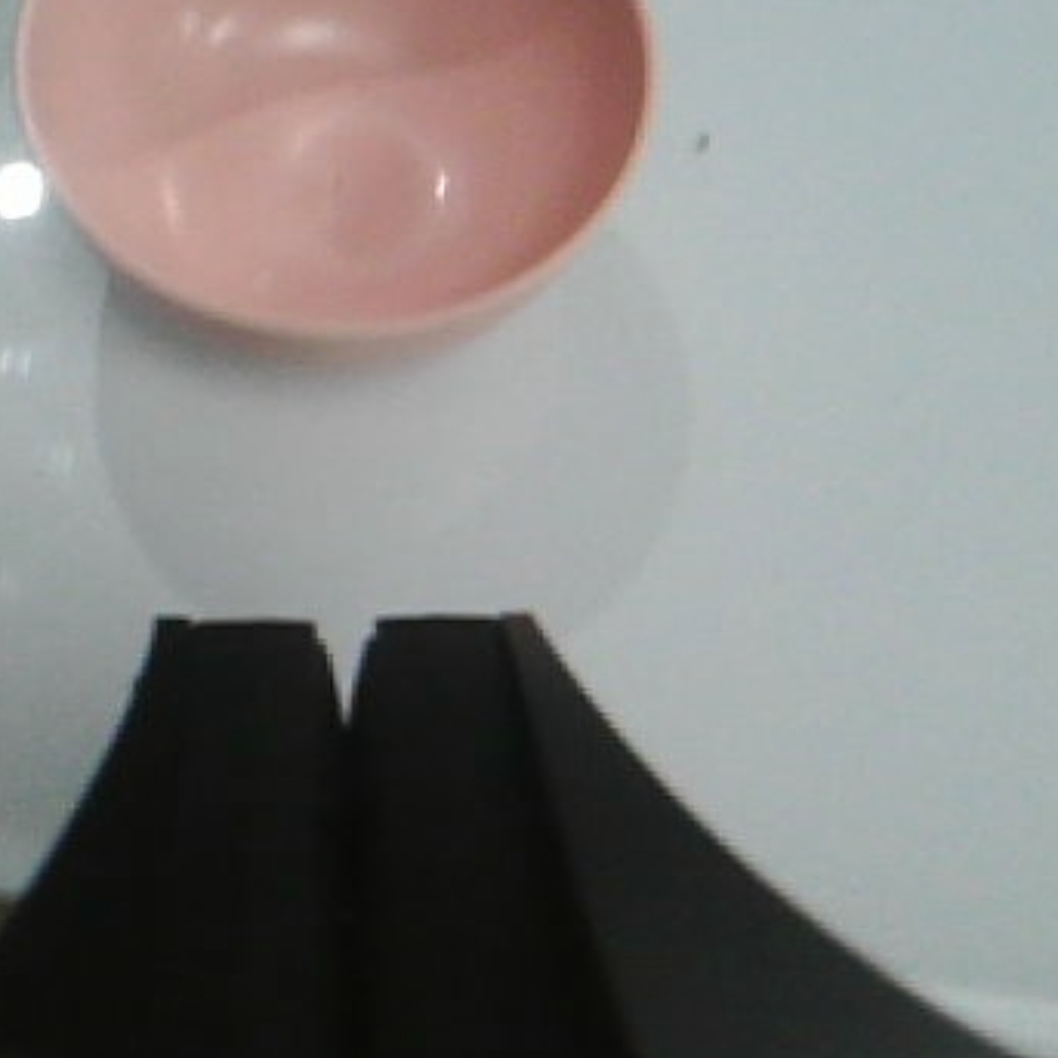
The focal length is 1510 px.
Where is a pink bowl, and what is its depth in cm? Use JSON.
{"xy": [337, 63], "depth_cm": 37.7}
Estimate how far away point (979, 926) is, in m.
0.30
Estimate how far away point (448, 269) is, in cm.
34.7
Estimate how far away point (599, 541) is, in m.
0.33
